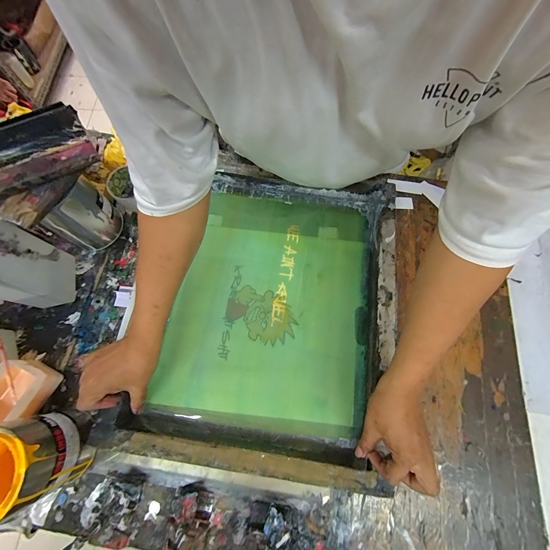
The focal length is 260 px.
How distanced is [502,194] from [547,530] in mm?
537

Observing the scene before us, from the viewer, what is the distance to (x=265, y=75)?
22.1cm

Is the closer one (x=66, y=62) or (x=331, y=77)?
(x=331, y=77)

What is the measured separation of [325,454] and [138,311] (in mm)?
371

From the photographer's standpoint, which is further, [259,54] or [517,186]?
[517,186]

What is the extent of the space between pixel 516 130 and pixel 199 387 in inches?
20.52

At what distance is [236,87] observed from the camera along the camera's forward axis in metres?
0.231

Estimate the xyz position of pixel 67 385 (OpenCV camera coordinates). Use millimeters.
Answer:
(-366, 195, 456)

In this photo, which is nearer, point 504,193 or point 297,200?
point 504,193

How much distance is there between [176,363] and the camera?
1.535 ft

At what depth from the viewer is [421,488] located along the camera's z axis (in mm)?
340

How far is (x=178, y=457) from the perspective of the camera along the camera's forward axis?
0.388 meters

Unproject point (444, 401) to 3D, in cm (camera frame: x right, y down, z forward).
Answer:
(29.7, 22.2, 45.3)

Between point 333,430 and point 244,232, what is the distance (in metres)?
0.404

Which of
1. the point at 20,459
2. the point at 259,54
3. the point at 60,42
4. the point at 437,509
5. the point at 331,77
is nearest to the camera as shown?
the point at 259,54

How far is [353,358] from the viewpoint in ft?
1.549

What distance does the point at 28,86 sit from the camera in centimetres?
161.7

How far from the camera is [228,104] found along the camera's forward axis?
0.251 meters

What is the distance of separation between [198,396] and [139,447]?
10.5 cm

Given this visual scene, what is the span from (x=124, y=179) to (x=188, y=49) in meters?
0.463

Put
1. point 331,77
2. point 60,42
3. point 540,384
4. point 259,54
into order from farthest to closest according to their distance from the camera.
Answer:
point 60,42
point 540,384
point 331,77
point 259,54

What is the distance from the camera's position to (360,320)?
49.2cm

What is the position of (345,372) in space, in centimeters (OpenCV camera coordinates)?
(12.6, 17.4, 46.1)
